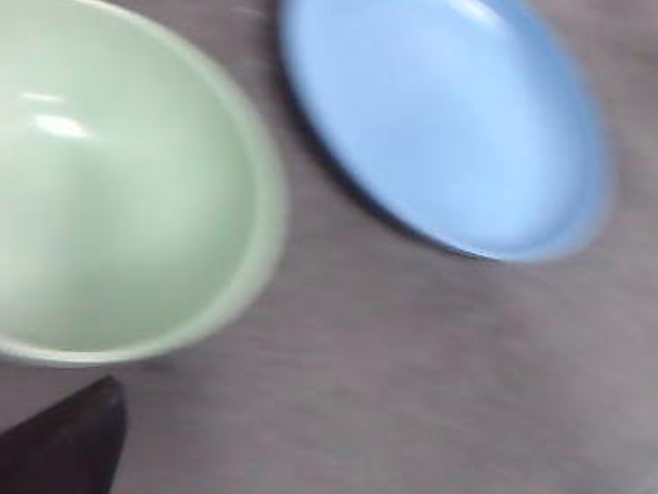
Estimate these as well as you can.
Relative to my fingers, the bowl @ [49, 173] is on my left.
Measured sideways from the fingers, the position of the plate @ [444, 92] is 0.7 centimeters right.
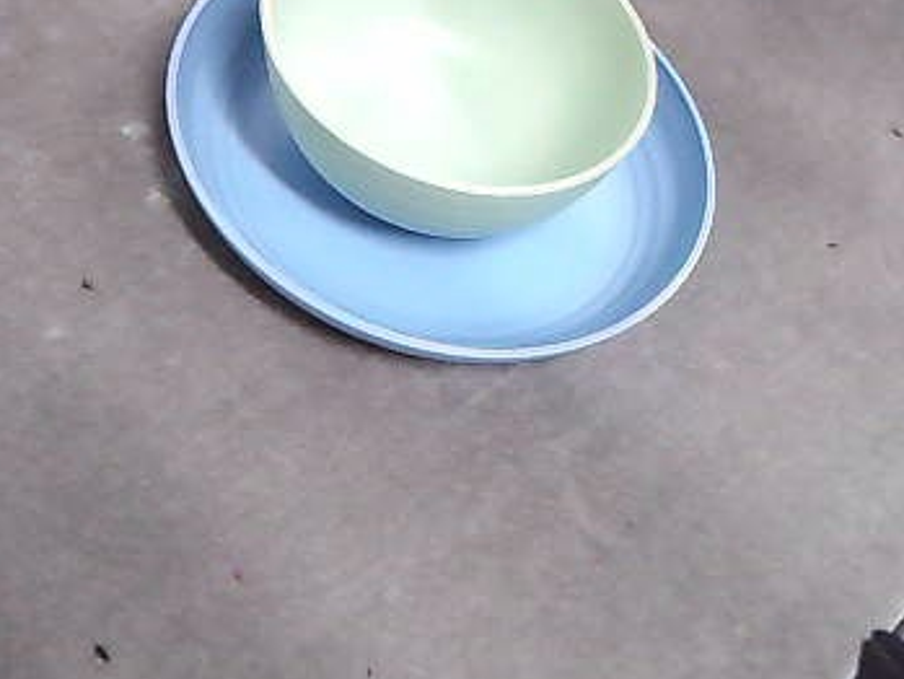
Relative to my fingers, the pale mint-green ridged ceramic bowl @ [457, 63] is on my right.
